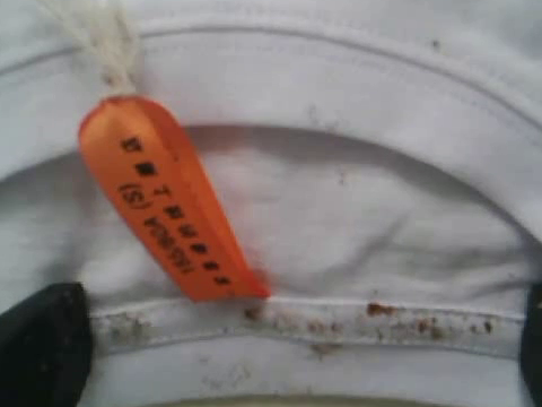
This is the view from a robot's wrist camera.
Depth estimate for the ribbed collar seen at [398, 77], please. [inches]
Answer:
4 in
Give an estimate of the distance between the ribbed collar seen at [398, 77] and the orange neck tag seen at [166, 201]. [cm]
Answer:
5 cm
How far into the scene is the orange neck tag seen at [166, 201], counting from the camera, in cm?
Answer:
10 cm
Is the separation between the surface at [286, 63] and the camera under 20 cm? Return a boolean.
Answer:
true
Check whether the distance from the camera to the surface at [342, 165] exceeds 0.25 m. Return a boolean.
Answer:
false
